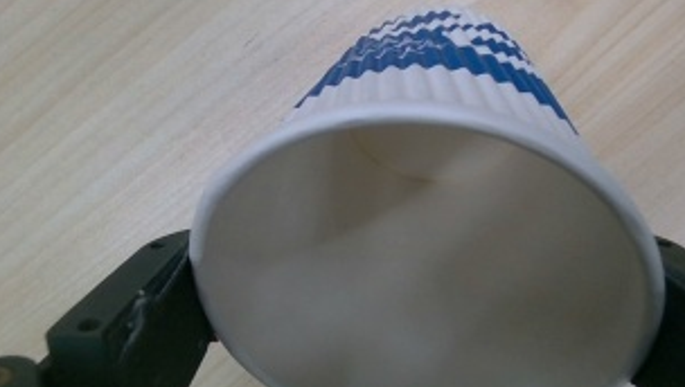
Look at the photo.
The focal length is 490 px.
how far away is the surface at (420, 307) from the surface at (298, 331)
2.6 cm

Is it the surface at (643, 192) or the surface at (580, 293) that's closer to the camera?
the surface at (580, 293)

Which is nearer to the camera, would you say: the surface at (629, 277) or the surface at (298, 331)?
the surface at (629, 277)

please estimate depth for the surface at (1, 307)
18.2 cm

